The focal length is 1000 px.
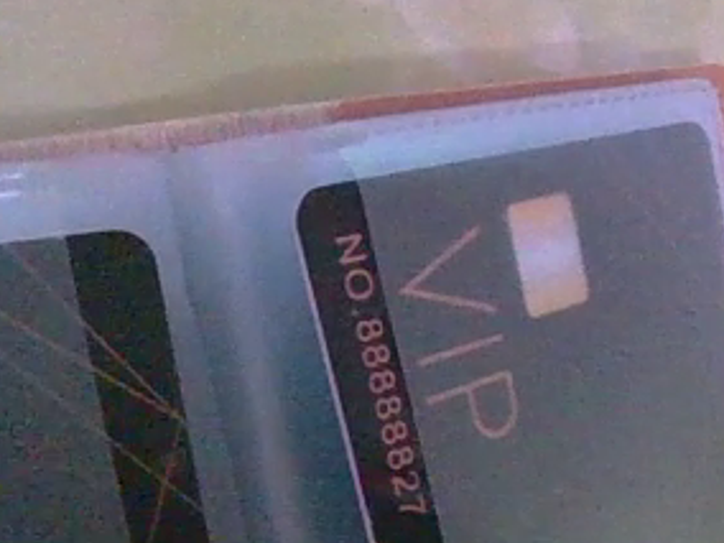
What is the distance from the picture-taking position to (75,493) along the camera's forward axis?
79 mm

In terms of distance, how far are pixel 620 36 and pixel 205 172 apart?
0.063m

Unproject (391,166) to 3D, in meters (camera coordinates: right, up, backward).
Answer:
(0.003, 0.009, -0.091)

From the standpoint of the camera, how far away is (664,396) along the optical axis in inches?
4.06

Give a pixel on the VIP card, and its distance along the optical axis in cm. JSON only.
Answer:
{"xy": [577, 452], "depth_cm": 9.7}

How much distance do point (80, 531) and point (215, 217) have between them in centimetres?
2.8

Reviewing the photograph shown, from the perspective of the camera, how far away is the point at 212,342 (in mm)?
85

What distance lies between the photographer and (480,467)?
3.61 inches

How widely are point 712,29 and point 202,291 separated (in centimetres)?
8.4

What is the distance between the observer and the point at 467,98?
11.4 centimetres

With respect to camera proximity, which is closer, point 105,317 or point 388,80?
point 105,317

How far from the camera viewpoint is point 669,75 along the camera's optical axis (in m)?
0.128

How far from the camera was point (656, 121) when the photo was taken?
106 millimetres

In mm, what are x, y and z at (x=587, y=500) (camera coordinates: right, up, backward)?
(23, -23, -97)

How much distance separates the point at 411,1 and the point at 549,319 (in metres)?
0.039

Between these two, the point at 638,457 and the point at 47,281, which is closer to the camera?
the point at 47,281

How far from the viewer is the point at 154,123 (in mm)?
98

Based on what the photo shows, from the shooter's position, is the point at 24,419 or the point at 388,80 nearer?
the point at 24,419
